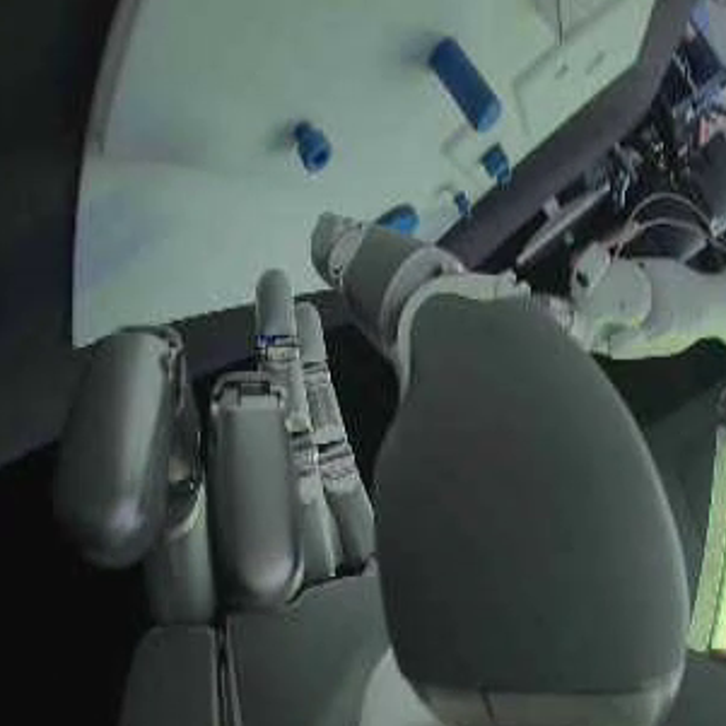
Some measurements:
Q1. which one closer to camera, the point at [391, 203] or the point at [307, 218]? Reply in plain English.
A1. In this photo, of the point at [391, 203] and the point at [307, 218], the one closer to the camera is the point at [307, 218].

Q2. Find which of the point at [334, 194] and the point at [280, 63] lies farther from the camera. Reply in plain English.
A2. Given the point at [334, 194] and the point at [280, 63], the farther one from the lens is the point at [334, 194].

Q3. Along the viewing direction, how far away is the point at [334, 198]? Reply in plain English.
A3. The distance from the camera to the point at [334, 198] is 0.200 m.

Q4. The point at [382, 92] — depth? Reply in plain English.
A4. Along the camera's viewing axis, the point at [382, 92] is 0.141 m out.

